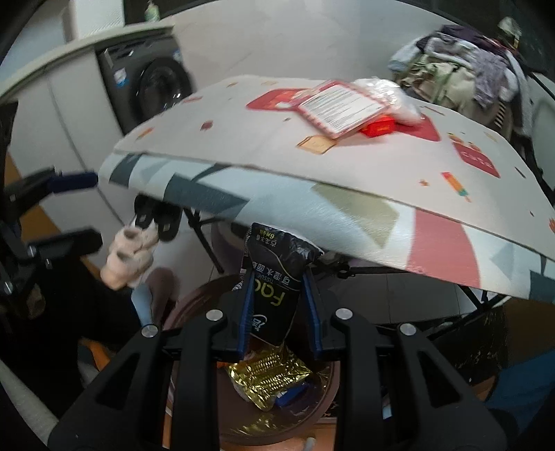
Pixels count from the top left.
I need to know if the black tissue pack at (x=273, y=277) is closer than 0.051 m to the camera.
nope

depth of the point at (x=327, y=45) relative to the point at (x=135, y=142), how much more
roughly 0.52 m

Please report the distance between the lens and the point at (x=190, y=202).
roughly 0.22 m

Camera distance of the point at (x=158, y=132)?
roughly 0.35 m

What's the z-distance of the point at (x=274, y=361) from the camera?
roughly 0.35 m

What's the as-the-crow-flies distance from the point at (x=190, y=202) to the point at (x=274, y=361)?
roughly 0.33 m

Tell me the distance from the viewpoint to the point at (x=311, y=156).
roughly 0.24 m

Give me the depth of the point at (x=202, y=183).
roughly 0.23 m

